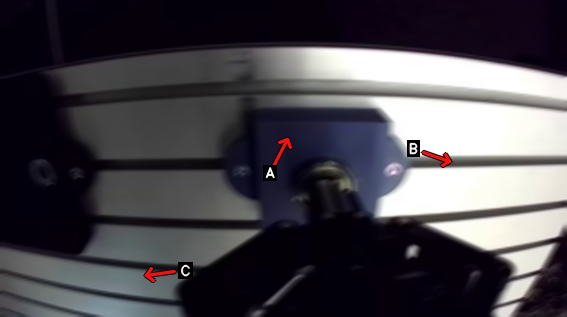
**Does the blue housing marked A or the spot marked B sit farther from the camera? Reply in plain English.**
The spot marked B, I'd say.

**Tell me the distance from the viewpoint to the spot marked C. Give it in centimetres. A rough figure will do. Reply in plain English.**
I'd say 26 cm.

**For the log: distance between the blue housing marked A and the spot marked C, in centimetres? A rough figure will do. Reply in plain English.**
19 cm

